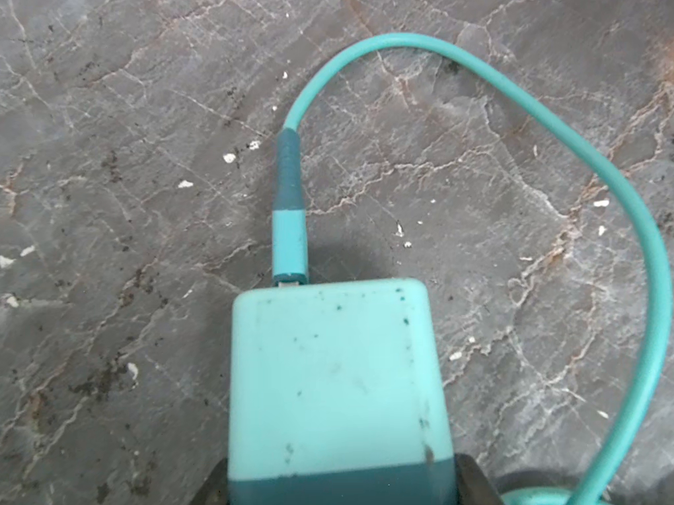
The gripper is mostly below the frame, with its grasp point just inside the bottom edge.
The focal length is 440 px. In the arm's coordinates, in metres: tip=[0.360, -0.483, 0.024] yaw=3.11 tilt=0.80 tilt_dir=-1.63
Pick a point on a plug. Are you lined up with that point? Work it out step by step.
Plug: at (335, 396)
Where the gripper would land if it went straight down: (344, 492)
Gap right in the picture ≈ -0.003 m
Gap up in the picture ≈ 0.018 m
Picture right, in the arm's axes = (cos(yaw), sin(yaw)) = (cos(3.11), sin(3.11)) = (-1.000, 0.032)
Picture up, in the arm's axes = (-sin(yaw), cos(yaw)) = (-0.032, -1.000)
Move = gap right × picture right + gap up × picture up = -0.003 × (-1.000, 0.032) + 0.018 × (-0.032, -1.000) = (0.002, -0.018) m
Target = tip + move = (0.360, -0.483) + (0.002, -0.018) = (0.362, -0.501) m
Length of the move = √(0.002² + (-0.018)²) = 0.018 m
Lined up (within 0.02 m)? 0.018 < 0.02, so yes
